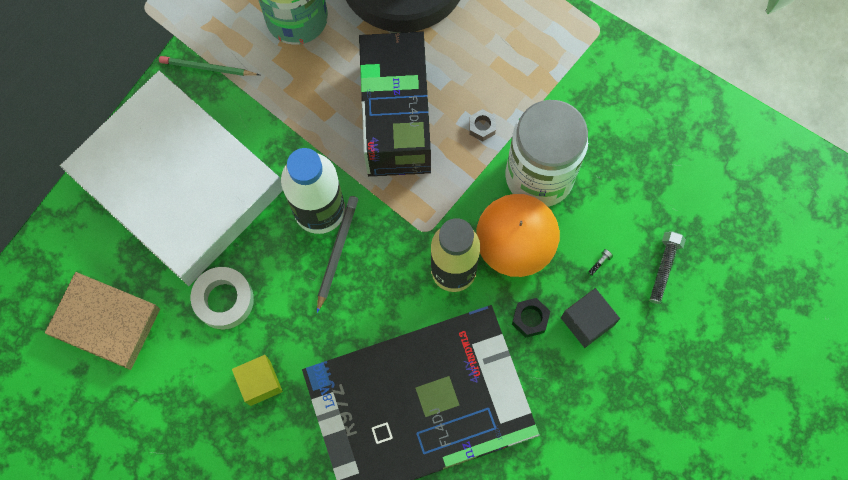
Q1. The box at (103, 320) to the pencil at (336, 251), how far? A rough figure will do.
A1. 23 cm.

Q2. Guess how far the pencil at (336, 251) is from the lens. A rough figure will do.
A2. 107 cm.

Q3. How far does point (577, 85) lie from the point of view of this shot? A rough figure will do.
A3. 112 cm.

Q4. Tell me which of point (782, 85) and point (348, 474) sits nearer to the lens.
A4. Point (348, 474).

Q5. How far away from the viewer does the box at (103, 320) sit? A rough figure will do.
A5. 104 cm.

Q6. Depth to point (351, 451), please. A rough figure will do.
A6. 102 cm.

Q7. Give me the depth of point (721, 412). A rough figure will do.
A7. 104 cm.

